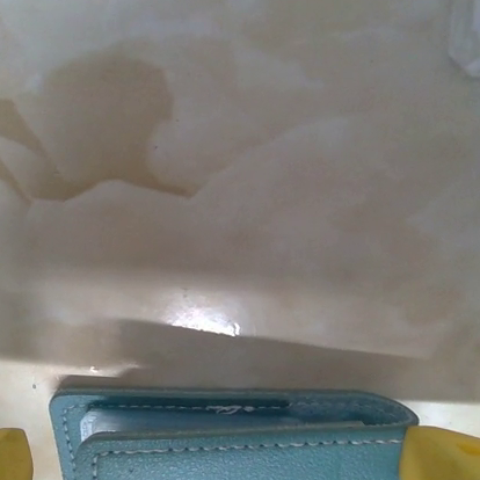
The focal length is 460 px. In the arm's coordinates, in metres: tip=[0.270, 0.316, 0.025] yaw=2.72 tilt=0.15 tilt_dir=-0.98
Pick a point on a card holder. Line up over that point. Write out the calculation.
Card holder: pixel (198, 470)
Where the gripper would land: (216, 447)
Error right in the picture ≈ -0.003 m
Error up in the picture ≈ -0.005 m
Picture right, in the arm's axes = (cos(yaw), sin(yaw)) = (cos(2.72), sin(2.72)) = (-0.912, 0.409)
Picture up, in the arm's axes = (-sin(yaw), cos(yaw)) = (-0.409, -0.912)
Move = error right · picture right + error up · picture up = -0.003 · (-0.912, 0.409) + (-0.005) · (-0.409, -0.912) = (0.005, 0.003) m
New position = tip + move = (0.270, 0.316) + (0.005, 0.003) = (0.275, 0.319) m
Distance to move = √(0.005² + 0.003²) = 0.006 m
Lined up already (within 0.02 m)? 0.006 < 0.02, so yes
